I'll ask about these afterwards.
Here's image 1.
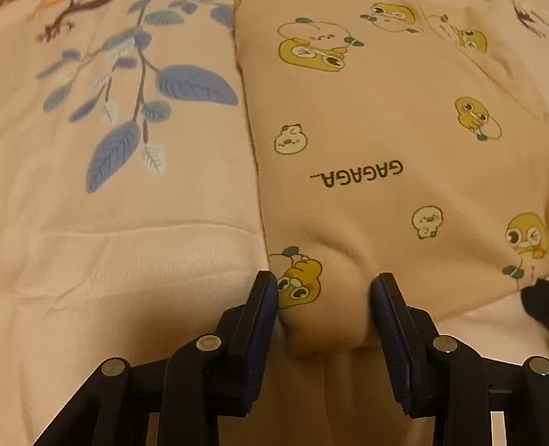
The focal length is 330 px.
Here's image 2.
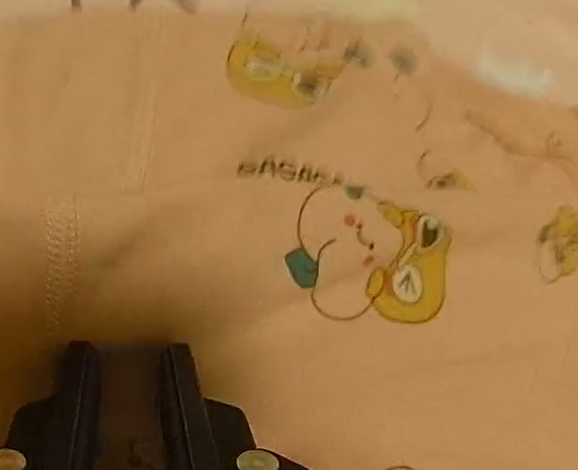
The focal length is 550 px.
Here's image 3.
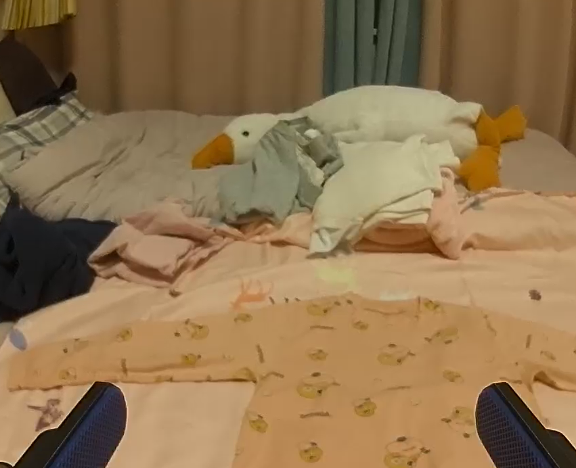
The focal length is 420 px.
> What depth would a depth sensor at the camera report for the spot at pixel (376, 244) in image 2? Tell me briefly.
The camera is 15.3 cm from the spot at pixel (376, 244) in image 2.
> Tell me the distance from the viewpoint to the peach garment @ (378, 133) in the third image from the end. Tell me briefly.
About 12.8 cm from the camera.
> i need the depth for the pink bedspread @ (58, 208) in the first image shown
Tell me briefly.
Looks like 12.5 cm.
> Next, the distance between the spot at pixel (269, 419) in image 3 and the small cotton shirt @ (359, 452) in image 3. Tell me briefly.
Approximately 10.5 cm.
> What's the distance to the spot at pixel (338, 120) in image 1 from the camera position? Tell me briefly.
Close to 13.2 cm.
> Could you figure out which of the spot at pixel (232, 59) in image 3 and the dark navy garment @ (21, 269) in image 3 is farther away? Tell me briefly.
It's the spot at pixel (232, 59) in image 3.
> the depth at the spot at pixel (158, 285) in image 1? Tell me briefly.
Maybe 11.3 cm.
